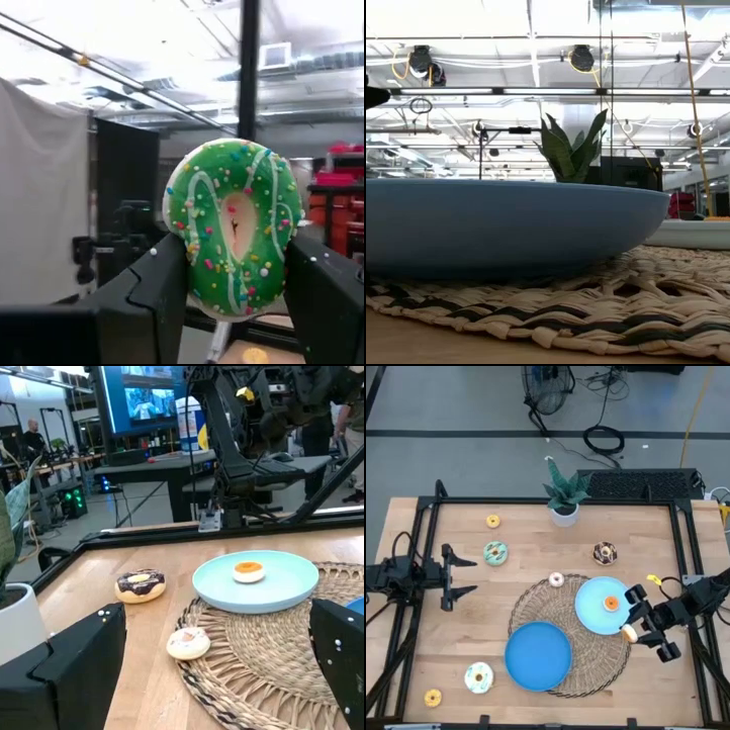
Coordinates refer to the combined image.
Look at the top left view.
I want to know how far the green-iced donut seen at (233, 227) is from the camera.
Roughly 0.09 metres.
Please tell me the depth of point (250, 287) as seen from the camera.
Roughly 0.09 metres.
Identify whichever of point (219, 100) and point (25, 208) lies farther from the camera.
Point (219, 100).
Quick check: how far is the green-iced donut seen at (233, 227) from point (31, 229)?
Roughly 2.72 metres.
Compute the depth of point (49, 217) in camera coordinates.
Roughly 2.64 metres.
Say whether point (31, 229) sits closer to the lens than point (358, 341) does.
Nope.
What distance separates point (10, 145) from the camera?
Roughly 2.48 metres.
